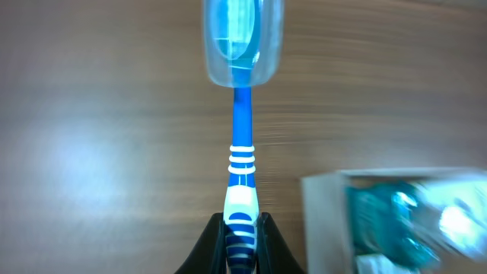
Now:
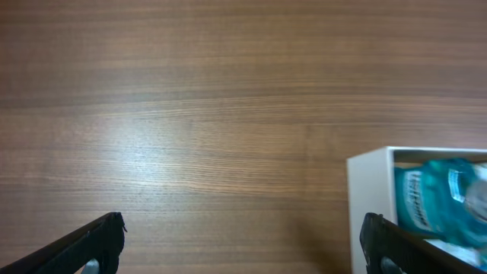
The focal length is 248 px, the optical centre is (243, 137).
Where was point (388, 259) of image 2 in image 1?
on the gripper
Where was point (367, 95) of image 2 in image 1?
[320, 114]
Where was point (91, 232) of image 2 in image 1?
on the gripper
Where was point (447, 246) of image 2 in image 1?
[390, 261]
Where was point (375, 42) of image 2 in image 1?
[327, 62]
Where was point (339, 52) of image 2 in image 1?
[294, 69]
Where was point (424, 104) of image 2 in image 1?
[369, 124]
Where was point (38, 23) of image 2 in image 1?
out of view
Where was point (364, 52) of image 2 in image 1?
[317, 72]
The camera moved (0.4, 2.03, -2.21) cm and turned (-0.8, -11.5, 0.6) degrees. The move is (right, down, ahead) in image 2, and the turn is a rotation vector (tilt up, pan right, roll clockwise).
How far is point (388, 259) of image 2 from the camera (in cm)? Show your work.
Same point in image 1: it moves with the camera, so can't triangulate
Depth by eye ≈ 8.0 cm
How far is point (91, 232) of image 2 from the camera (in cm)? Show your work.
Same point in image 1: it moves with the camera, so can't triangulate
Depth by eye ≈ 7.6 cm
